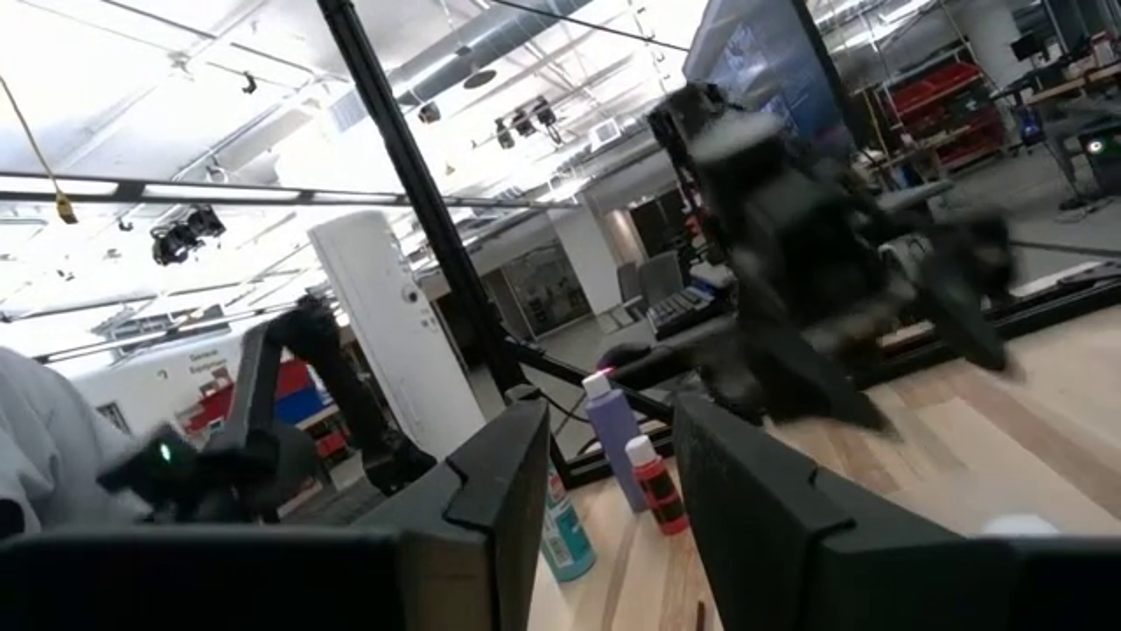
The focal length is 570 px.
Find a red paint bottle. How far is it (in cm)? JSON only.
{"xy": [652, 474], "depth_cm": 57.2}
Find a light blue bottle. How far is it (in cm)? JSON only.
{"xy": [566, 545], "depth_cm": 57.8}
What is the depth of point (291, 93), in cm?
362.3
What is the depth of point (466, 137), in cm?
526.7
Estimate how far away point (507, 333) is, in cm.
81.1
